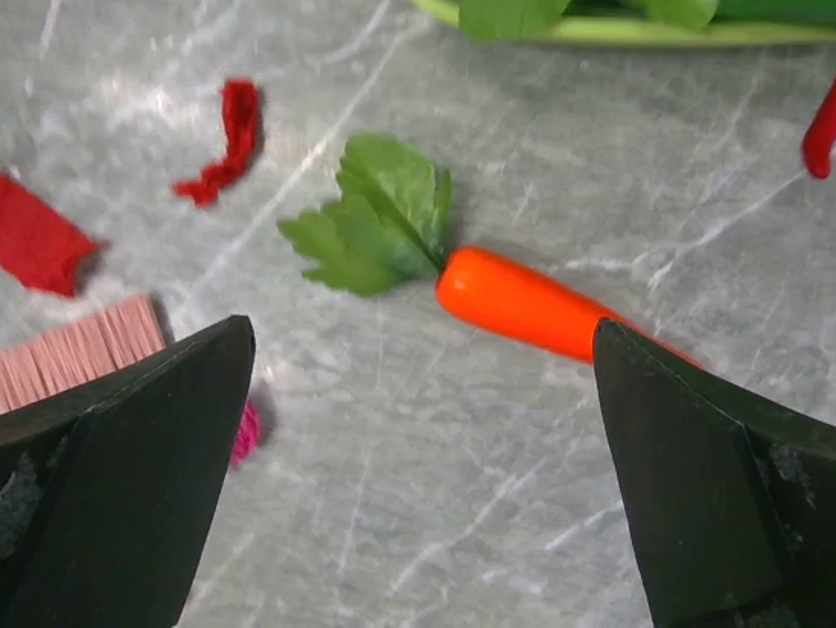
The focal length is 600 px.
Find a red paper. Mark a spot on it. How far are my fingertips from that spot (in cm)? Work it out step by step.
Where the fingertips would meet: pixel (419, 333), depth ~ 14.9 cm
Red paper: pixel (22, 232), depth ~ 37.7 cm
Ahead = object depth - fingertip depth = 37.7 - 14.9 = 22.8 cm
Right of the fingertips ~ -26.1 cm
Down from the fingertips ~ -3.5 cm
Straight-line distance = sqrt(ahead**2 + right**2 + down**2) = sqrt(22.8**2 + (-26.1)**2 + (-3.5)**2) = 34.8 cm
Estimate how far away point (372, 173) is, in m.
0.352
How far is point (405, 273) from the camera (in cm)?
35.6
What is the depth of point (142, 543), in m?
0.095
